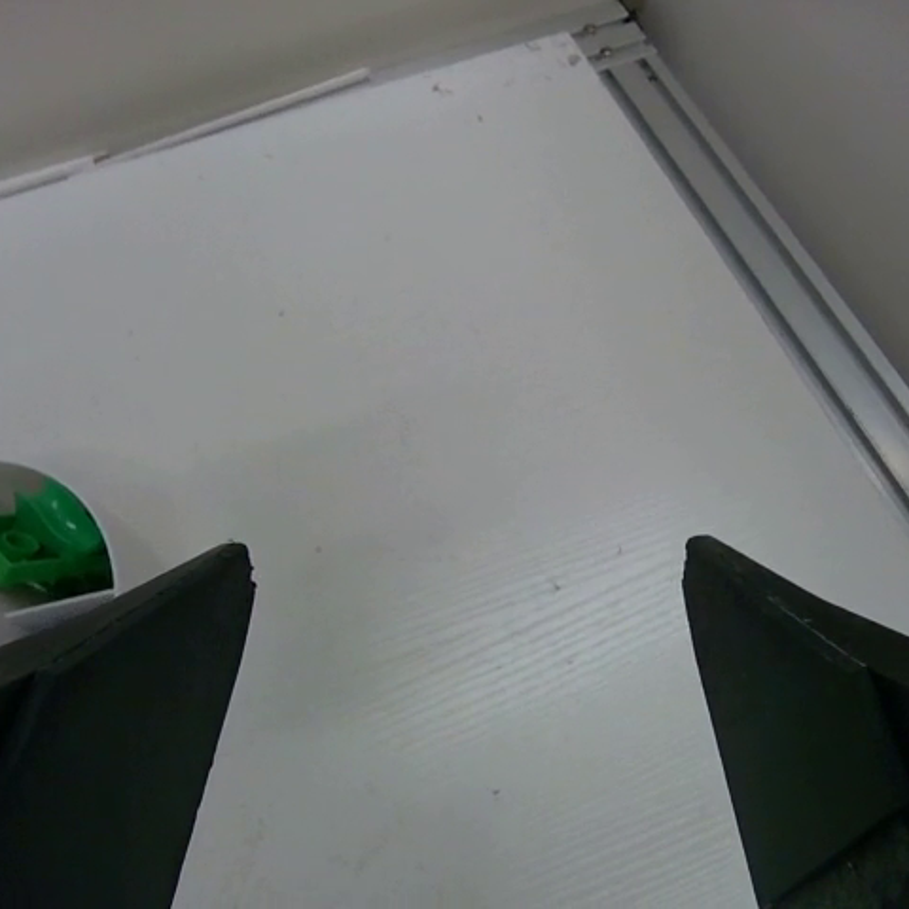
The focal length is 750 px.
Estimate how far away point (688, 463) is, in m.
0.403
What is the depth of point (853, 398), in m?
0.420
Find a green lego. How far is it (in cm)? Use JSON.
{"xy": [48, 548], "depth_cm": 29.3}
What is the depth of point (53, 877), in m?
0.082
